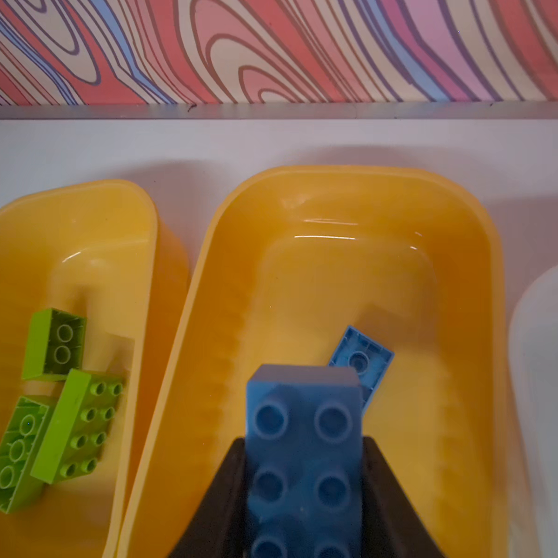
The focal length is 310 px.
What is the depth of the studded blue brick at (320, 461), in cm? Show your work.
Real size ≈ 3.1 cm
Opposite edges: (247, 461), (361, 461)
Size in the image = 361 − 247 = 114 px
Distance = focal length × real size / size in the image = 310 × 3.1 / 114 = 8.4 cm
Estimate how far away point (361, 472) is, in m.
0.081
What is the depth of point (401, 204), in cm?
19.6
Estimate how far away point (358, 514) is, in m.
0.080
